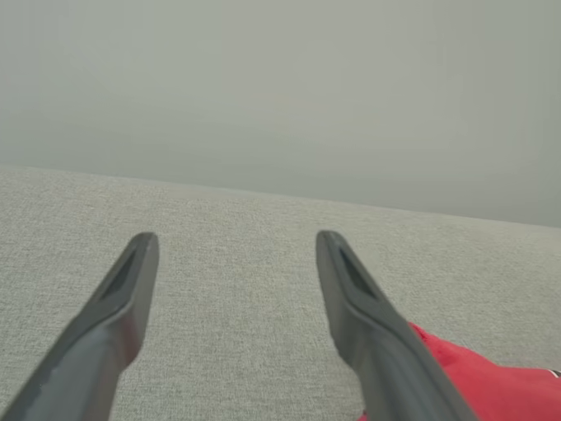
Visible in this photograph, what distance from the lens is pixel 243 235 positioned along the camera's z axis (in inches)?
14.66

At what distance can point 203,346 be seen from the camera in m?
0.25

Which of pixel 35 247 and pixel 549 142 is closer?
pixel 35 247

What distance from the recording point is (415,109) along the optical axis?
68.8 cm

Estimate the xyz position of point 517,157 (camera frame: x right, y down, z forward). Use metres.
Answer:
(0.408, -0.091, 0.759)

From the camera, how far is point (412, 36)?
0.63 metres

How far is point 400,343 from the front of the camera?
78 millimetres

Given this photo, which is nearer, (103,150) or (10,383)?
(10,383)

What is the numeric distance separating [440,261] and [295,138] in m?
0.34

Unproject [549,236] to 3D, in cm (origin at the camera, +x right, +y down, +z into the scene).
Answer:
(35.0, 3.5, 57.6)

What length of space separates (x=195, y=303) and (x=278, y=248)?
0.355 feet

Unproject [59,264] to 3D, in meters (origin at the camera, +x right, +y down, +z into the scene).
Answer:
(-0.164, 0.040, 0.279)

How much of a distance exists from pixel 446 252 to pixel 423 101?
1.083 feet

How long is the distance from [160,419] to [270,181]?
544 millimetres

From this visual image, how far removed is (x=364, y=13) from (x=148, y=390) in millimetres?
577

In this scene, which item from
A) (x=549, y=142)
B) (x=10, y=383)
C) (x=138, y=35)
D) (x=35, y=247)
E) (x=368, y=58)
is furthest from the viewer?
(x=549, y=142)

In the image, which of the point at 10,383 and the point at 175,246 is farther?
the point at 175,246

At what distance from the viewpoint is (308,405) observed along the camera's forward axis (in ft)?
0.77

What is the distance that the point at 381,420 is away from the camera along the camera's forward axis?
7.2 centimetres

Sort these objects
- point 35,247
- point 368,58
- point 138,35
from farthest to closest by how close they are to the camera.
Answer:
point 368,58 > point 138,35 > point 35,247

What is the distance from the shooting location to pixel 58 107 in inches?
23.91

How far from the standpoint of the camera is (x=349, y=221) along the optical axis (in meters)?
0.46

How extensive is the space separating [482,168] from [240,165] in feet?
1.39
